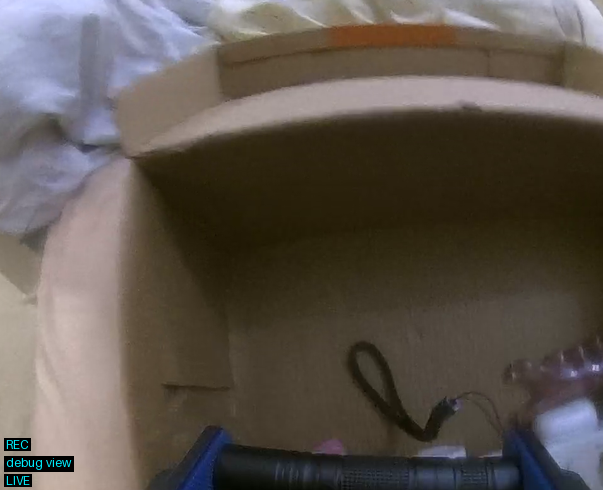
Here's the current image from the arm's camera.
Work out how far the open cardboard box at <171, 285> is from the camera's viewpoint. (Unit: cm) 15.3 centimetres
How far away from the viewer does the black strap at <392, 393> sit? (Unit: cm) 18.9 centimetres
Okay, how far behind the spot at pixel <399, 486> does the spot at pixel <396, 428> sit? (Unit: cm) 10.1 centimetres
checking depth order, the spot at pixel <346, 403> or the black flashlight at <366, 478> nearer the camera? The black flashlight at <366, 478>
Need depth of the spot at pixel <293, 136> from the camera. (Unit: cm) 13.7 centimetres
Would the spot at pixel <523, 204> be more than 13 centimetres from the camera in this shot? Yes
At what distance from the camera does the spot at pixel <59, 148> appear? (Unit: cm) 36.6 centimetres
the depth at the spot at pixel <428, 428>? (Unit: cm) 17.9 centimetres
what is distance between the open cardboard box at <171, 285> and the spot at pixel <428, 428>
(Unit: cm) 14.5 centimetres
